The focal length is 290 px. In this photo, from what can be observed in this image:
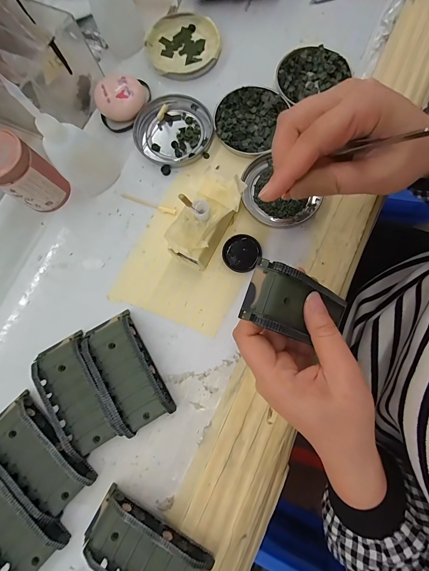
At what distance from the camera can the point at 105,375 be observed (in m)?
0.265

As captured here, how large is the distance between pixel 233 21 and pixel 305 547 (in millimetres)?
661

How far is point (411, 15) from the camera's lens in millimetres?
293

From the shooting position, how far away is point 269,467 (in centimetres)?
24.0

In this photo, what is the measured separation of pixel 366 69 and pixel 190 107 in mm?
197

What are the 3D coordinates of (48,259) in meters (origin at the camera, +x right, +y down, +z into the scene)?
(-0.156, -0.026, 0.307)

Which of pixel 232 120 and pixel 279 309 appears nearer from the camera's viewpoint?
pixel 279 309

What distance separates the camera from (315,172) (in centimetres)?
17.8

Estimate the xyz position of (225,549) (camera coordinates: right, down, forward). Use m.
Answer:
(0.011, 0.203, 0.230)

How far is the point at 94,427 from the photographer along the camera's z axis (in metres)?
0.262

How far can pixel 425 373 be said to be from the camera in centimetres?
19.3

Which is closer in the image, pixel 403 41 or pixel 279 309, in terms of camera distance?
pixel 279 309

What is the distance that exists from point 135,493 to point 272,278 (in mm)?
214

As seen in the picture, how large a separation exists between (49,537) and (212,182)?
31.0 cm

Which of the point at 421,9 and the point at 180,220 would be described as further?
the point at 421,9

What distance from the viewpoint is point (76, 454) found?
25.8 centimetres

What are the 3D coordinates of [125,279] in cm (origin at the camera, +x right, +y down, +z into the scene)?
(-8.1, -0.6, 29.2)

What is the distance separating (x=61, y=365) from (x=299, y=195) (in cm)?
24.0

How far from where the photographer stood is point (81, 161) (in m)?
0.268

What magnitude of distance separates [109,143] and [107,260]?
0.128 m

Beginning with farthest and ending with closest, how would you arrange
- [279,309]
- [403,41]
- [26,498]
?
[403,41]
[26,498]
[279,309]

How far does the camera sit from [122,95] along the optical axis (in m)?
0.302

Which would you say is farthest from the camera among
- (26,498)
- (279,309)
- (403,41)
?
(403,41)
